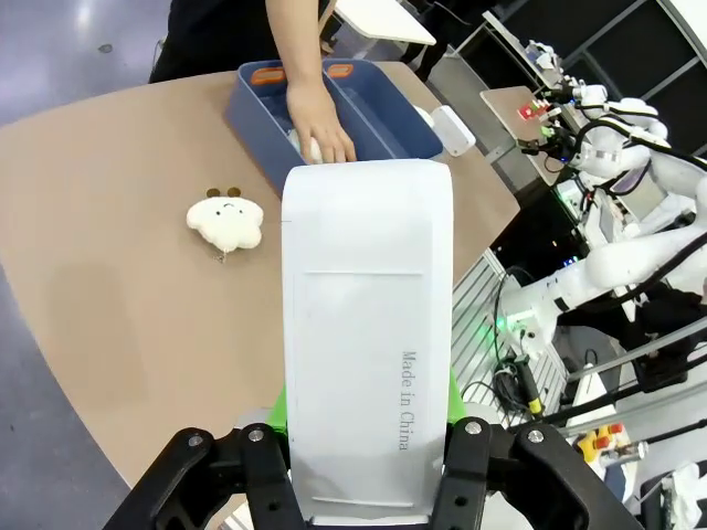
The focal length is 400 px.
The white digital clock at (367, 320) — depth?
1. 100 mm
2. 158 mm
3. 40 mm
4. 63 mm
1.
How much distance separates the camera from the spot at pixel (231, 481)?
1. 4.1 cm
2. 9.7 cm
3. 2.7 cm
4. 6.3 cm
2.
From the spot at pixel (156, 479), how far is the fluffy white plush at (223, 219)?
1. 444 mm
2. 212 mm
1.
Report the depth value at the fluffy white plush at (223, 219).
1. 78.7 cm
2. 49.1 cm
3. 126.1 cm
2.
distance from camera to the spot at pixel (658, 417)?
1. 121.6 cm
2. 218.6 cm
2.
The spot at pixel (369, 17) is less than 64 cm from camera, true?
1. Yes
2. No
2.
